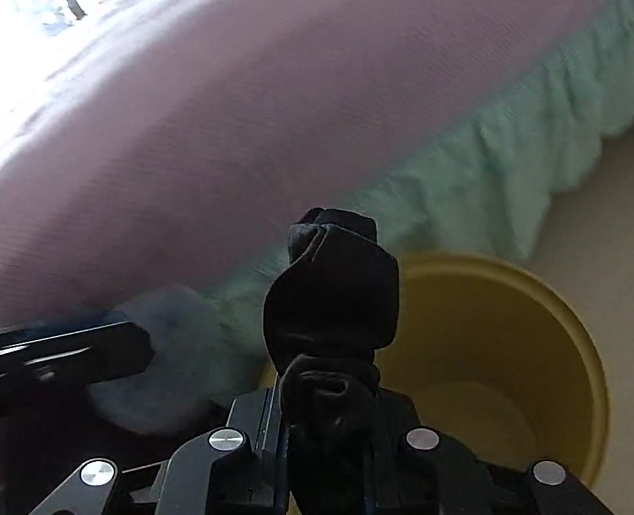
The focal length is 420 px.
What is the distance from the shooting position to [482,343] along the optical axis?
445 mm

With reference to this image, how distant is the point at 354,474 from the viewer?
0.251ft

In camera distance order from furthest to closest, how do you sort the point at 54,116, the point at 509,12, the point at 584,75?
the point at 584,75
the point at 509,12
the point at 54,116

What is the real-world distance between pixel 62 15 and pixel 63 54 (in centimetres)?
187.1

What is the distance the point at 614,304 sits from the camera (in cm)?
51.6

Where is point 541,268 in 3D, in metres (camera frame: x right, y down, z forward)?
(0.357, 0.018, 0.597)

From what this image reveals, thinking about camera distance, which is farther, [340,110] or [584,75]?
[584,75]

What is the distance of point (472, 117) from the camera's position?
13.82 inches

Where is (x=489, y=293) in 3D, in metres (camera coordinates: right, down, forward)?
(0.159, 0.033, 0.362)

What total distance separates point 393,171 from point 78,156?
0.801 ft

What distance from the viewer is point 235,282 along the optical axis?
0.33m

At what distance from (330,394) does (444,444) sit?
25 mm

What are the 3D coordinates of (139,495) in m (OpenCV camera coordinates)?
(-0.033, 0.044, 0.064)

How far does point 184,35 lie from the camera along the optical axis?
25.5 centimetres

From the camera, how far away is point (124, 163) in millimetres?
232

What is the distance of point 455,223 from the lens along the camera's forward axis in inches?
16.29

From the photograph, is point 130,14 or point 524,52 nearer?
point 524,52

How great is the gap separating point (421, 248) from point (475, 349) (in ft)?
0.49

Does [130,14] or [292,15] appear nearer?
[292,15]

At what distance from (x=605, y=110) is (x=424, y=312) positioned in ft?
1.27

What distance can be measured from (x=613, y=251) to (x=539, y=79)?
0.36 m

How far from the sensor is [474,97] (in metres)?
0.34

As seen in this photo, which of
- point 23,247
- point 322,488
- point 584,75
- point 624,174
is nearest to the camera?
point 322,488
